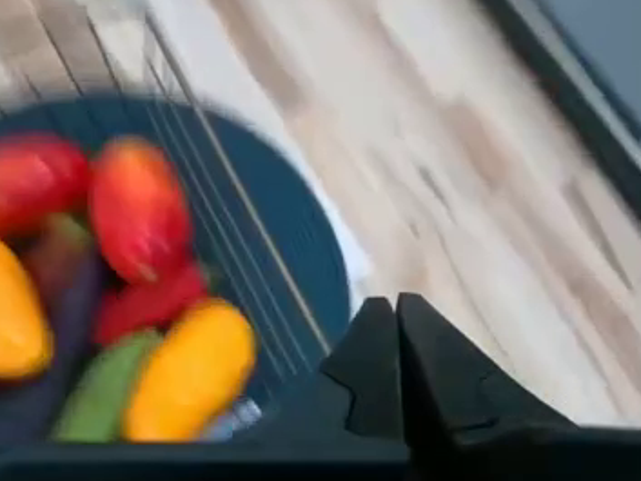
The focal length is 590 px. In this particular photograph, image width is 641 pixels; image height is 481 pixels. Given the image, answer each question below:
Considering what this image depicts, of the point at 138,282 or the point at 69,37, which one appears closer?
the point at 138,282

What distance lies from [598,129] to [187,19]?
14.30 inches

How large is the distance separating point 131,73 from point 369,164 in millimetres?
204

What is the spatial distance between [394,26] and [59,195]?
1.025 feet

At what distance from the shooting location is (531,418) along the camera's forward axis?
6.2 cm

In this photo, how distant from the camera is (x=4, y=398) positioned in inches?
13.90

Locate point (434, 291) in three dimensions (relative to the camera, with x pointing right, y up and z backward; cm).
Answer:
(9.0, -3.9, -45.9)

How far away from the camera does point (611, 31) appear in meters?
1.60

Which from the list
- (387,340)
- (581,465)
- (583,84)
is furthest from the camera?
(583,84)

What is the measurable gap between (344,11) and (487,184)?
19.5 cm

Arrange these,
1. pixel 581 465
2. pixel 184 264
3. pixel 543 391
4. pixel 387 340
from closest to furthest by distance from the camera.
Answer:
pixel 581 465, pixel 387 340, pixel 184 264, pixel 543 391

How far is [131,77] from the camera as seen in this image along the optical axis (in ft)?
1.52

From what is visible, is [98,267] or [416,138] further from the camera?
[416,138]

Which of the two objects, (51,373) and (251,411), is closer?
(51,373)

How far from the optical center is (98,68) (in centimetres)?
46.2

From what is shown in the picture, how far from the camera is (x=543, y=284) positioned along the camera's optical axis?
47.4 cm

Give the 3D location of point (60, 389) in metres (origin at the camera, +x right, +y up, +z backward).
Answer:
(-0.157, -0.090, -0.358)

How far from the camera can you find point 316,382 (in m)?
0.07

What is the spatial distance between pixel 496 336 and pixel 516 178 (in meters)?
0.14

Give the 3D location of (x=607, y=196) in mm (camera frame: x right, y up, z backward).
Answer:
(248, 38, -501)

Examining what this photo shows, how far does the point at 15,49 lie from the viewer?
456mm

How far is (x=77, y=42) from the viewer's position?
1.526 feet

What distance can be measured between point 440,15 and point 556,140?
0.500 ft
